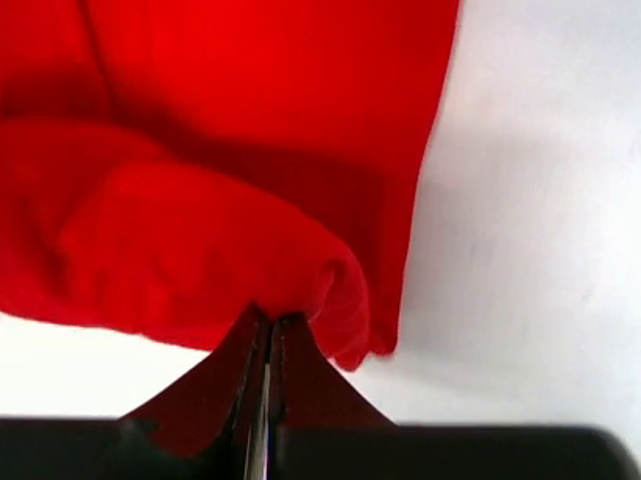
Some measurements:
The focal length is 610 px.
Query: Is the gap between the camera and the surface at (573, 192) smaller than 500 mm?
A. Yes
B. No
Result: A.
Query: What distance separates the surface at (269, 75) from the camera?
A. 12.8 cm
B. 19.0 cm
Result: B.
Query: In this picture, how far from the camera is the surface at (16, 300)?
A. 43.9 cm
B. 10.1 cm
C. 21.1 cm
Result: C.
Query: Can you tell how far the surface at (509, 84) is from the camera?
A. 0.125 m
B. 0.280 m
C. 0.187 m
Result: C.
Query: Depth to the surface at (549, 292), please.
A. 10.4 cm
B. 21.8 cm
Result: B.
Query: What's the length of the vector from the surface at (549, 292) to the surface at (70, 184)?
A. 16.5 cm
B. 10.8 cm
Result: A.
